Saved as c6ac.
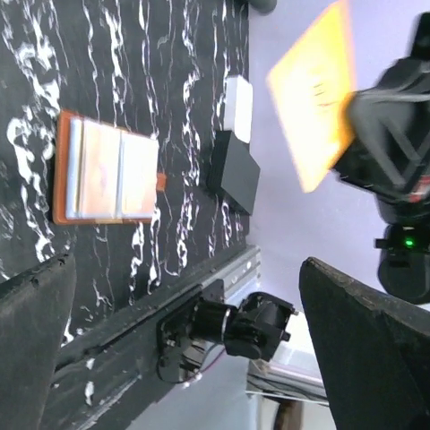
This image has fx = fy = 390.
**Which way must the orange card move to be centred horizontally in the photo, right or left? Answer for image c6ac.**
left

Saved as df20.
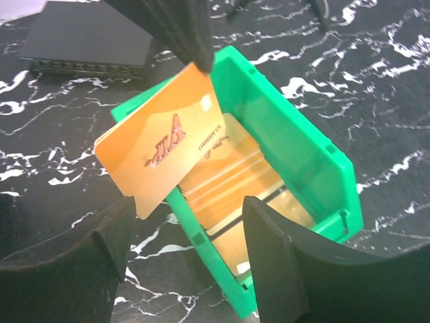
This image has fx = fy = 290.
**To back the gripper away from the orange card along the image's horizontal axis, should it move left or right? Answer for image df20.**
right

